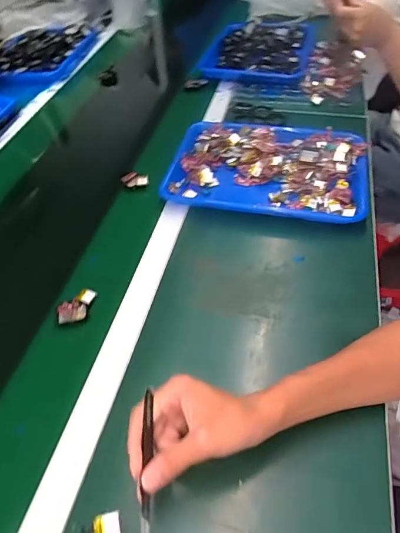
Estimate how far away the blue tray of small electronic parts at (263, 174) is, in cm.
72.1
